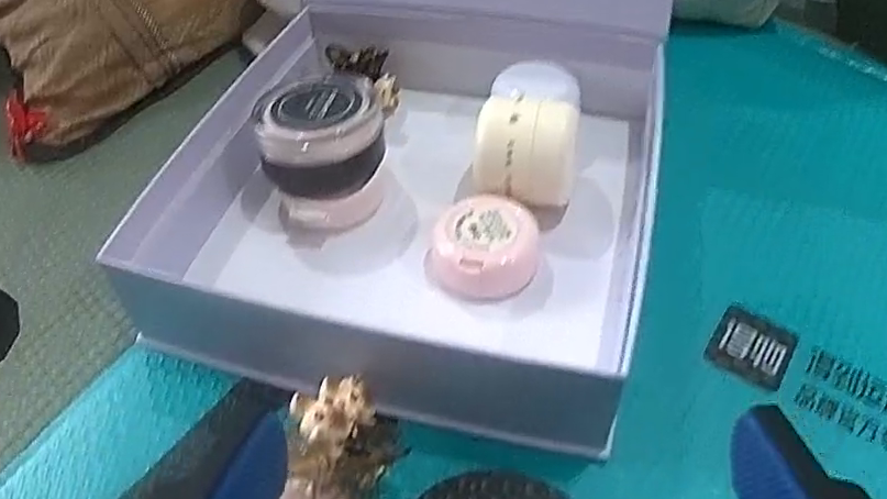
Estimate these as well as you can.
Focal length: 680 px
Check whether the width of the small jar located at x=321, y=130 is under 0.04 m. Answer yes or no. No
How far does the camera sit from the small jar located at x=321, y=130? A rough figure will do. Approximately 30 cm.
